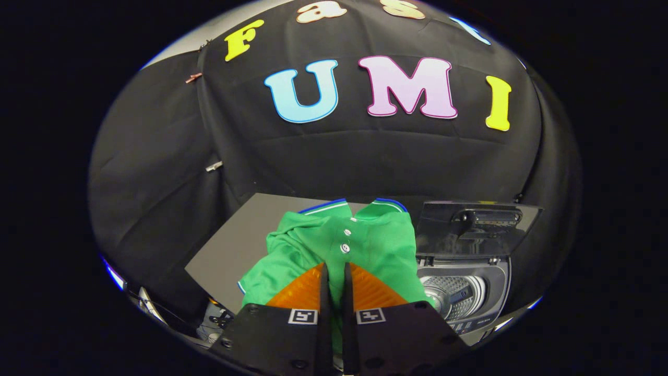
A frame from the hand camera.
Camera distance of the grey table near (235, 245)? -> 0.285 metres
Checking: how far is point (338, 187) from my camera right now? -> 0.914 metres
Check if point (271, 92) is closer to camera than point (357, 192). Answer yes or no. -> Yes
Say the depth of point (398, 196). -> 0.843 metres
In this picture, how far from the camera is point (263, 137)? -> 0.818 metres
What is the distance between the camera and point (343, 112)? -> 0.639 metres
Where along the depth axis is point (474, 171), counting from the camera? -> 0.610 metres
